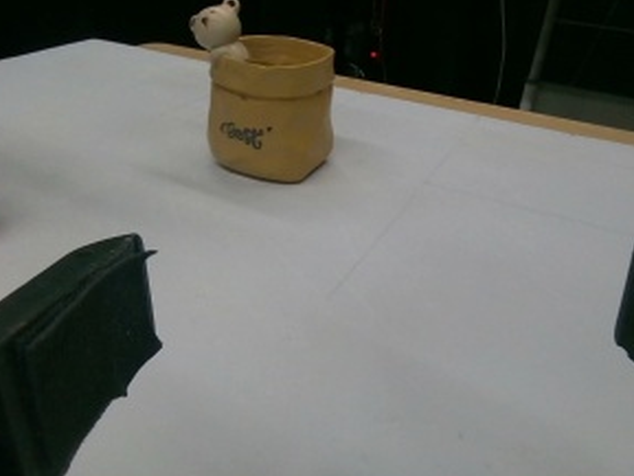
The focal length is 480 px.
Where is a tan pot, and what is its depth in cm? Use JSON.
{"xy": [270, 137], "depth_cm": 29.3}
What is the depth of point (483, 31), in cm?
158.5
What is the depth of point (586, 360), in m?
0.20
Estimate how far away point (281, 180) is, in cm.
31.1
